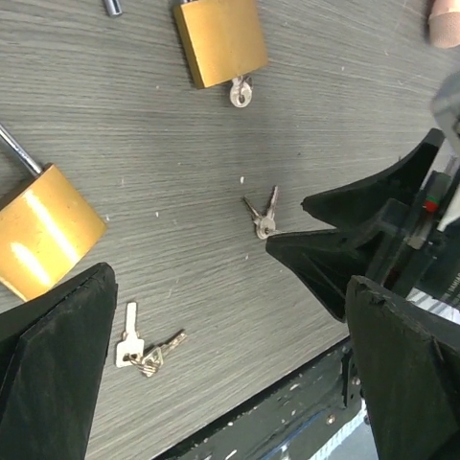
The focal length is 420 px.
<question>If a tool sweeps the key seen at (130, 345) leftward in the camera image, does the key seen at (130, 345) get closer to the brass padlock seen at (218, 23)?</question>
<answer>No.</answer>
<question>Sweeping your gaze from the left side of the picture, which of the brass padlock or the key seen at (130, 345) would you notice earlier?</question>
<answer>The key.</answer>
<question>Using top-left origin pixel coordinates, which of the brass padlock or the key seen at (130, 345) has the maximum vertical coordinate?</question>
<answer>The key.</answer>
